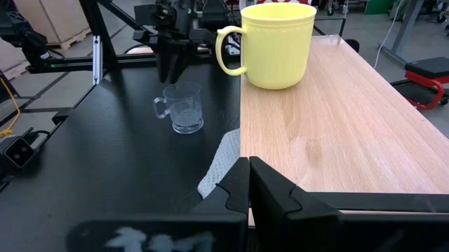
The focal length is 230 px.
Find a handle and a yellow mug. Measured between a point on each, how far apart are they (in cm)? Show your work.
Handle: at (223, 31), depth ~ 25.8 cm
Yellow mug: at (276, 29), depth ~ 23.8 cm
Offset across the image ~ 5.7 cm
Depth offset = 25.8 - 23.8 = 2.0 cm
Distance = sqrt(offset across the image**2 + depth offset**2) = sqrt(5.7**2 + 2.0**2) = 6.0 cm
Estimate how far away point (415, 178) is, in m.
0.175
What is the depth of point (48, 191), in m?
0.363
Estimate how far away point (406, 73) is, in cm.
173.4
